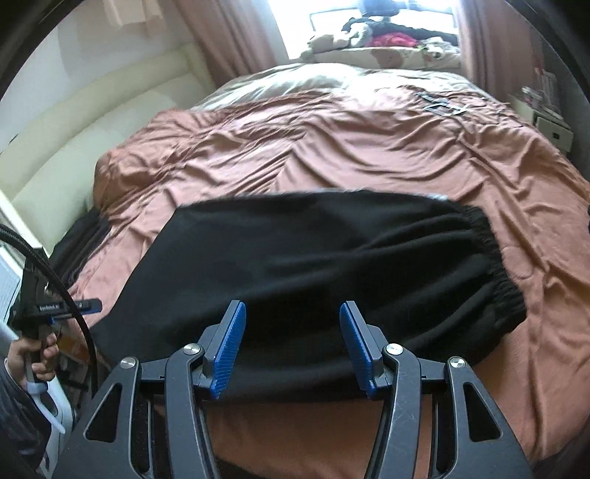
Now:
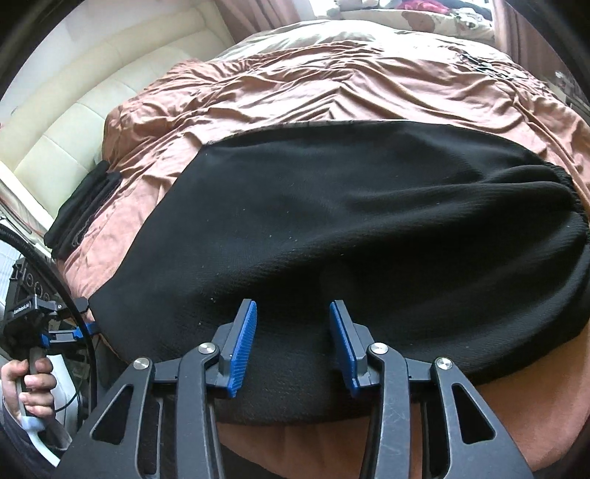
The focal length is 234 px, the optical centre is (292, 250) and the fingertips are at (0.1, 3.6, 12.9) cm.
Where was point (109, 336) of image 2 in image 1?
[107, 357]
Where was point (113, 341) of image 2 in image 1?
[110, 361]
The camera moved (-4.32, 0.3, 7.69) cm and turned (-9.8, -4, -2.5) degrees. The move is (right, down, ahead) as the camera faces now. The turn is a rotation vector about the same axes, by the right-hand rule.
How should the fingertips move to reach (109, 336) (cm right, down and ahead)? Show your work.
Same point in image 1: (107, 357)
Lens distortion: too large to triangulate
Depth ≈ 14.1 cm
Right of the camera ≈ -15.5 cm
Down from the camera ≈ 7.2 cm
Offset = (right, down, depth) - fingertips = (-15.5, 7.2, 14.1) - (0.1, 3.6, 12.9) = (-15.6, 3.6, 1.2) cm
Between the fingers? no
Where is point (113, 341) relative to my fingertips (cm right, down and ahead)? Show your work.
Same point in image 1: (110, 361)
Lens distortion: too large to triangulate
Depth ≈ 13.8 cm
Right of the camera ≈ -14.7 cm
Down from the camera ≈ 7.5 cm
Offset = (right, down, depth) - fingertips = (-14.7, 7.5, 13.8) - (0.1, 3.6, 12.9) = (-14.8, 3.9, 0.9) cm
Between the fingers? no
